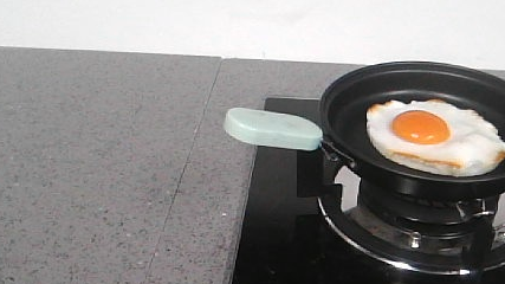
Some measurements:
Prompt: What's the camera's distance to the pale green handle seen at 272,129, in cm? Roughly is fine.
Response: Approximately 34 centimetres.

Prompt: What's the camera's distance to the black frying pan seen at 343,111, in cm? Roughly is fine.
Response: Approximately 44 centimetres.

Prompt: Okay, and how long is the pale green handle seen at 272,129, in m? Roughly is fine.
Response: That's around 0.06 metres.

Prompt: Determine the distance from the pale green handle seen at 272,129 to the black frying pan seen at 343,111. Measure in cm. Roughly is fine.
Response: Approximately 12 centimetres.

